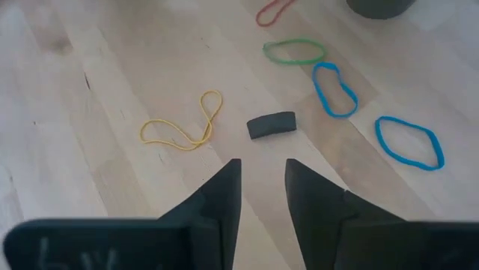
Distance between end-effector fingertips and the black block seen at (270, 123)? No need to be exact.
The fingertips are 0.16m from the black block seen at (270, 123).
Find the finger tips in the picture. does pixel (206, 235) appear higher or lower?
In the picture, pixel (206, 235) appears lower than the finger tips.
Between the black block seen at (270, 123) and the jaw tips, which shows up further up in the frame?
The black block seen at (270, 123) is further up in the frame.
